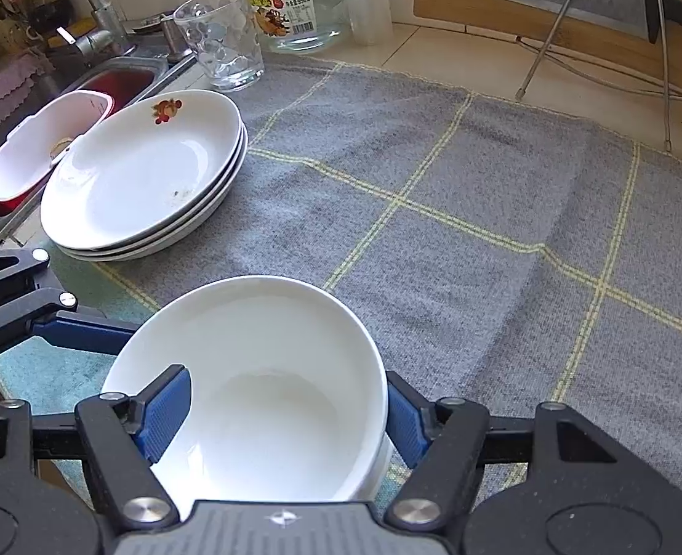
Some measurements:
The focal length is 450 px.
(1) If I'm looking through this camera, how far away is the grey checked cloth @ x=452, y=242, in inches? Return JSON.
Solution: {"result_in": 11.5}
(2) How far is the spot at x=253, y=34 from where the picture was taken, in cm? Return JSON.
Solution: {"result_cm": 41.3}
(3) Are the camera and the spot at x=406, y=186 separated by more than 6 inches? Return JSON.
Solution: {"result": true}
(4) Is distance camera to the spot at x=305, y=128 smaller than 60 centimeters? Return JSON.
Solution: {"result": true}
